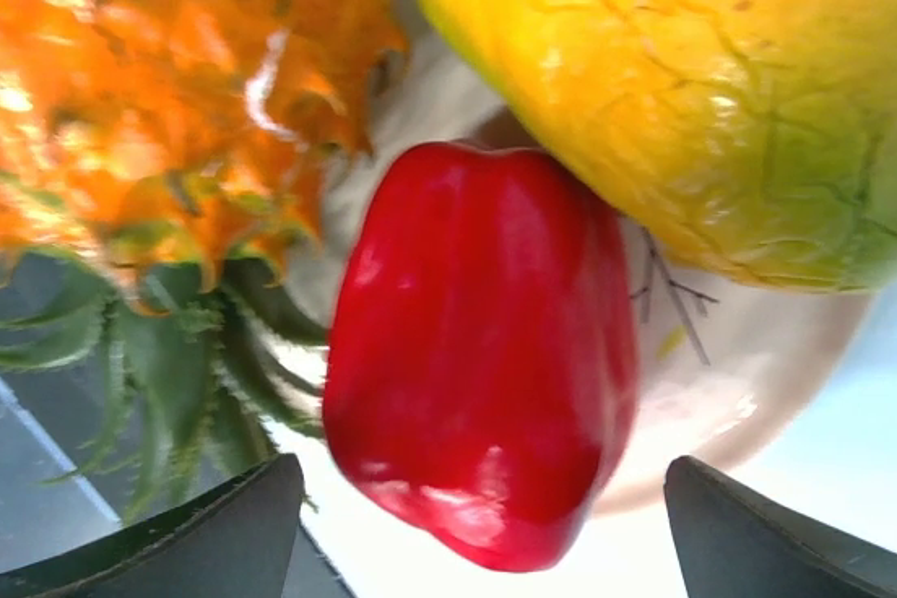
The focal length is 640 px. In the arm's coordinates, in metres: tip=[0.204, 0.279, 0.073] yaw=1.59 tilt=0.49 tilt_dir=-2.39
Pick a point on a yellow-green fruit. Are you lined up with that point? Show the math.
Yellow-green fruit: pixel (790, 142)
Where the gripper would land: (538, 354)
Error right in the image ≈ 0.050 m
Error up in the image ≈ 0.074 m
Image right, in the arm's axes = (cos(yaw), sin(yaw)) = (cos(1.59), sin(1.59)) = (-0.019, 1.000)
Image up, in the arm's axes = (-sin(yaw), cos(yaw)) = (-1.000, -0.019)
Move = error right × image right + error up × image up = 0.050 × (-0.019, 1.000) + 0.074 × (-1.000, -0.019) = (-0.075, 0.049) m
Target = tip + move = (0.204, 0.279) + (-0.075, 0.049) = (0.129, 0.328) m
Length of the move = √((-0.075)² + 0.049²) = 0.090 m
Lined up (within 0.02 m)? 0.090 ≥ 0.02, so no
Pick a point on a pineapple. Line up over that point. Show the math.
Pineapple: pixel (150, 142)
Where the gripper would land: (538, 354)
Error right in the image ≈ -0.043 m
Error up in the image ≈ 0.072 m
Image right, in the arm's axes = (cos(yaw), sin(yaw)) = (cos(1.59), sin(1.59)) = (-0.019, 1.000)
Image up, in the arm's axes = (-sin(yaw), cos(yaw)) = (-1.000, -0.019)
Move = error right × image right + error up × image up = -0.043 × (-0.019, 1.000) + 0.072 × (-1.000, -0.019) = (-0.071, -0.044) m
Target = tip + move = (0.204, 0.279) + (-0.071, -0.044) = (0.133, 0.235) m
Length of the move = √((-0.071)² + (-0.044)²) = 0.084 m
Lined up already (within 0.02 m)? 0.084 ≥ 0.02, so no
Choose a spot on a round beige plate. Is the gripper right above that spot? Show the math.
Round beige plate: pixel (775, 345)
Where the gripper would land: (538, 354)
Error right in the image ≈ 0.063 m
Error up in the image ≈ 0.015 m
Image right, in the arm's axes = (cos(yaw), sin(yaw)) = (cos(1.59), sin(1.59)) = (-0.019, 1.000)
Image up, in the arm's axes = (-sin(yaw), cos(yaw)) = (-1.000, -0.019)
Move = error right × image right + error up × image up = 0.063 × (-0.019, 1.000) + 0.015 × (-1.000, -0.019) = (-0.016, 0.063) m
Target = tip + move = (0.204, 0.279) + (-0.016, 0.063) = (0.188, 0.342) m
Length of the move = √((-0.016)² + 0.063²) = 0.065 m
Lined up (within 0.02 m)? 0.065 ≥ 0.02, so no
